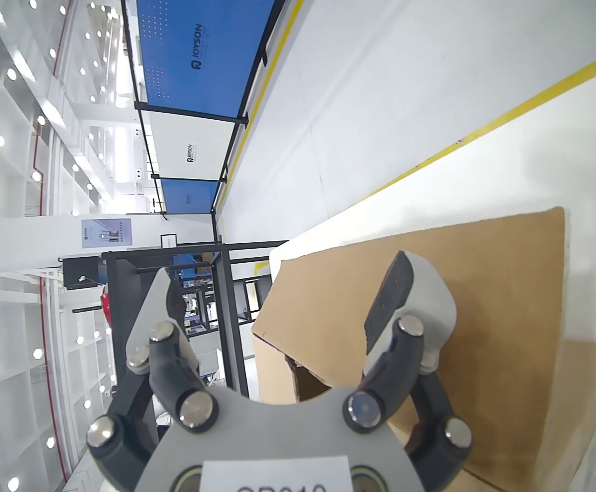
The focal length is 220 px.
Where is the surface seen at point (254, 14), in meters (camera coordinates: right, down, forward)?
(-0.311, -1.798, 1.622)

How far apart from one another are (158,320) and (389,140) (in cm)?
118.4

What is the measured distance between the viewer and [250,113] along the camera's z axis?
8.350 feet

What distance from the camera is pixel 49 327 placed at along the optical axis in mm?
3817

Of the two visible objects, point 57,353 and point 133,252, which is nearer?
point 133,252

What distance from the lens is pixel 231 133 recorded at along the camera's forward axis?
2806 mm

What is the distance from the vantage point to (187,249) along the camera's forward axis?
0.70 meters

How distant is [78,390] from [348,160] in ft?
21.06

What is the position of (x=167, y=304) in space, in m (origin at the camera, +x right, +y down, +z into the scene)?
(-0.052, 0.025, 0.091)

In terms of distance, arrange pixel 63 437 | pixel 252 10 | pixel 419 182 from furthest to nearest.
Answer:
pixel 63 437 → pixel 252 10 → pixel 419 182

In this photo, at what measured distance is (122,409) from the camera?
6.6 centimetres

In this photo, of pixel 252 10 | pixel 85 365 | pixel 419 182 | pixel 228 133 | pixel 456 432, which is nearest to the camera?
pixel 456 432

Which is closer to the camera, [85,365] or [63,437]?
[63,437]

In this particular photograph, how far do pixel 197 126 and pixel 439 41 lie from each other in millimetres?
2567

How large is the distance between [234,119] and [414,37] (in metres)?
2.18

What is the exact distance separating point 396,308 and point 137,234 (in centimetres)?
446.6

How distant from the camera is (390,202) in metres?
0.28

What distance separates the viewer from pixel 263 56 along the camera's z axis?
199.6 centimetres

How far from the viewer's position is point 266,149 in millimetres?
2278

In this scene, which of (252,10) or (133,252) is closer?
(133,252)

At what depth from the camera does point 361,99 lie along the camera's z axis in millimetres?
1149

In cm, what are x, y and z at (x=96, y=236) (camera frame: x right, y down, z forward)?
(-297.9, -11.7, 326.1)

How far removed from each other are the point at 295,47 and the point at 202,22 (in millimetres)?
745
